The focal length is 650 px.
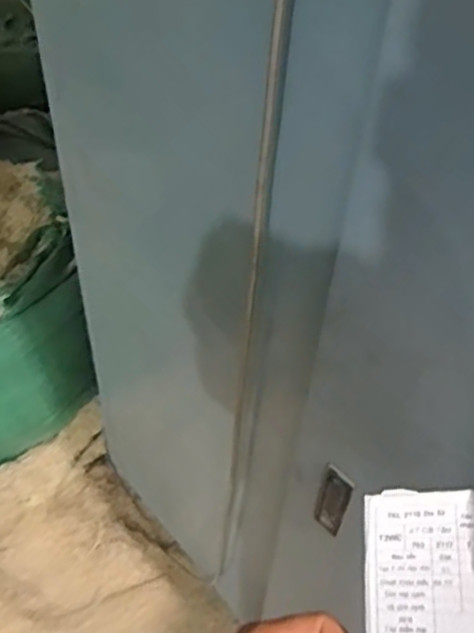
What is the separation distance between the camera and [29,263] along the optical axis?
4.643ft

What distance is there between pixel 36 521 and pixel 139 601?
289mm

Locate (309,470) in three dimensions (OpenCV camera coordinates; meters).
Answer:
(0.081, 0.166, 0.739)

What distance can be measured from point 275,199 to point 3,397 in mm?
1073

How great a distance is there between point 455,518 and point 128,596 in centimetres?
126.6

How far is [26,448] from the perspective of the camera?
1595 mm

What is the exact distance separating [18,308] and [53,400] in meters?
0.258

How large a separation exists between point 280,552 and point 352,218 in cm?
57.8

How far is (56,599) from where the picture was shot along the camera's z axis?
4.942 feet

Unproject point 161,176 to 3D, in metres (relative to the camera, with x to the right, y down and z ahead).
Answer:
(-0.141, -0.268, 1.217)

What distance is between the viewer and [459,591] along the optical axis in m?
0.394

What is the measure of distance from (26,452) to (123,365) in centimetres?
32.9

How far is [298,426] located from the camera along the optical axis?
714 millimetres

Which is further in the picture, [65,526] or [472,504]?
[65,526]

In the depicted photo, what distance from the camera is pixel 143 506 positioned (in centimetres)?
163.1

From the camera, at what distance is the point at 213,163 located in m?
1.224

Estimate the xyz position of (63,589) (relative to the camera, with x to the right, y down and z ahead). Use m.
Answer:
(-0.363, 0.569, 1.517)

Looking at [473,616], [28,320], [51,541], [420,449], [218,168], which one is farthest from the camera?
[51,541]

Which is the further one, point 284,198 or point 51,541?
point 51,541

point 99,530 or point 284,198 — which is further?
point 99,530

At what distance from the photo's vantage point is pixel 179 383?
148.0cm

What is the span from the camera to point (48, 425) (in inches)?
61.92

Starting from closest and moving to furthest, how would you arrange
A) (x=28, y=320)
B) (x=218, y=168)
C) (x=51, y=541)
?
1. (x=218, y=168)
2. (x=28, y=320)
3. (x=51, y=541)
